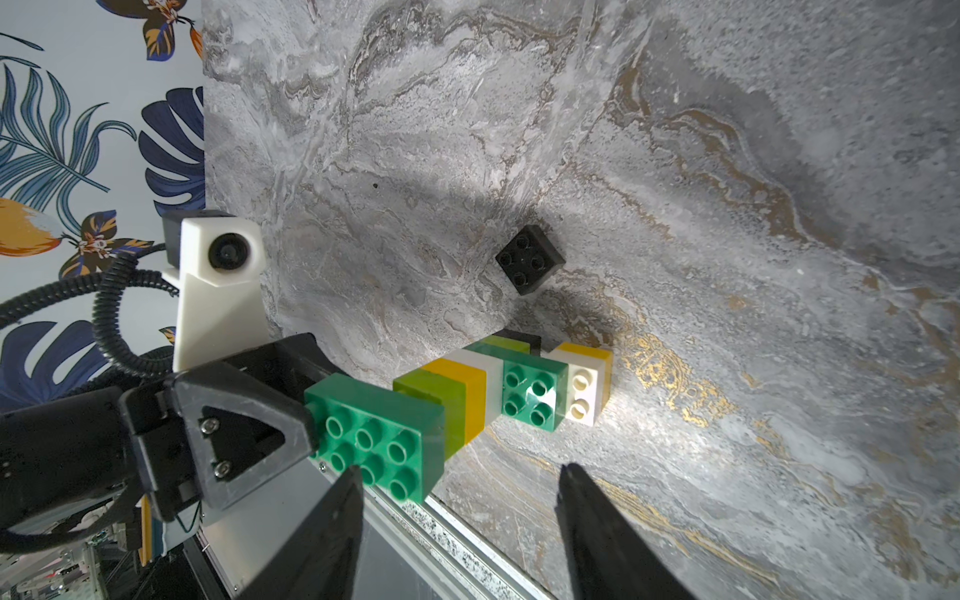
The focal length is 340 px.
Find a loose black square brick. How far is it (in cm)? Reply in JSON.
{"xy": [531, 258], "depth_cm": 21.6}
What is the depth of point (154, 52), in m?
0.52
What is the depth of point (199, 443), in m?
0.17
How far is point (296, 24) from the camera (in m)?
0.36
